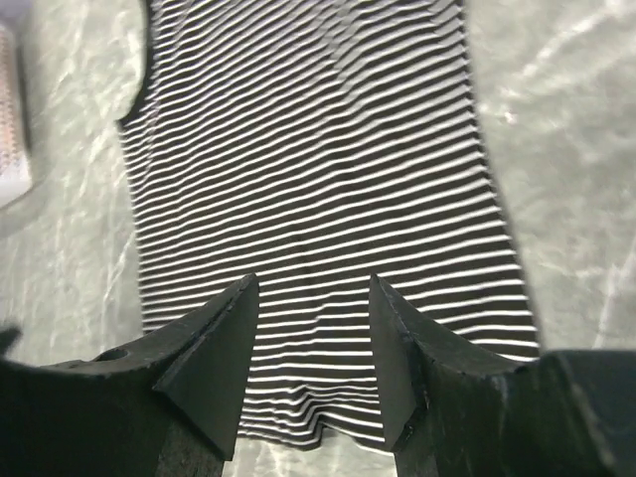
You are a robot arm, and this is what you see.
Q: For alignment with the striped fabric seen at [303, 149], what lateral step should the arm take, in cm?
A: Left 1.5 centimetres.
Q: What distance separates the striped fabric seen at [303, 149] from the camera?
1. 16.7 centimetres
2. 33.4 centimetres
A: 2
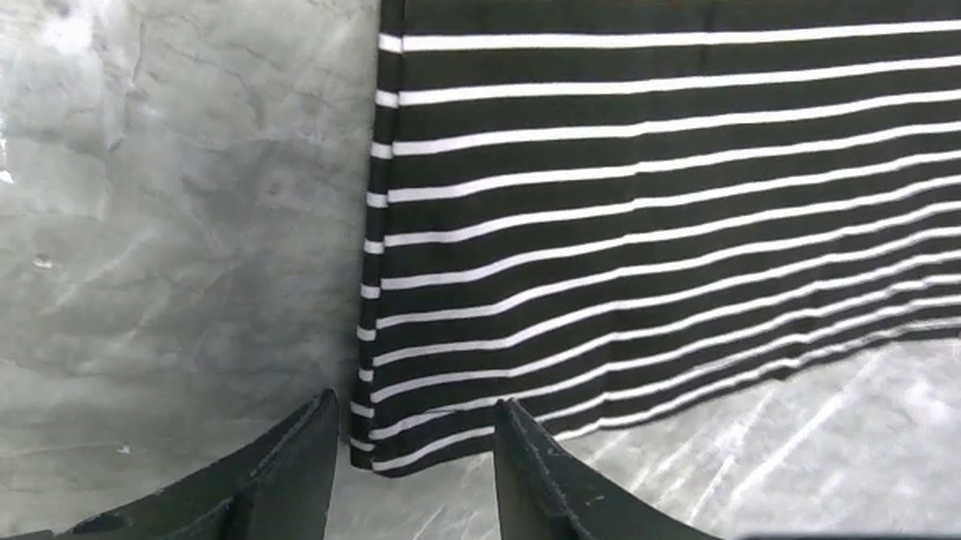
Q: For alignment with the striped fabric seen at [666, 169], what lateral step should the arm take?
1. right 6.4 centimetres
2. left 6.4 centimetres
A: 1
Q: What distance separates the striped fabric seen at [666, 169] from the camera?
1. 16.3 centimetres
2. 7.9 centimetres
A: 1
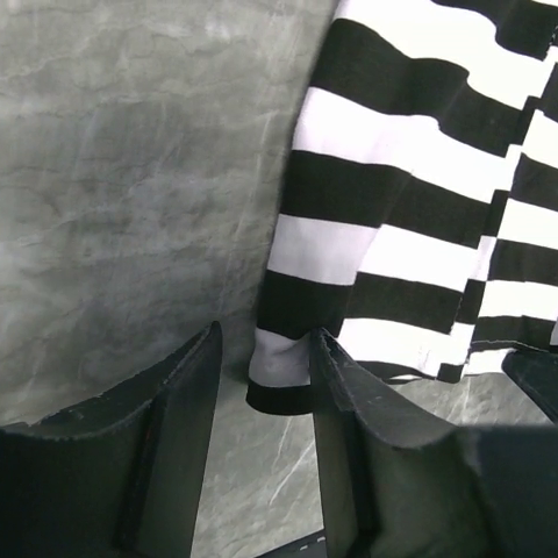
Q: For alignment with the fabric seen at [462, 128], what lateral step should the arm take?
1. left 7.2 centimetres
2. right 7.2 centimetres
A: 2
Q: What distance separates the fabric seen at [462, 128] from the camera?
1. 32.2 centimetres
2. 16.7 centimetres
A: 2
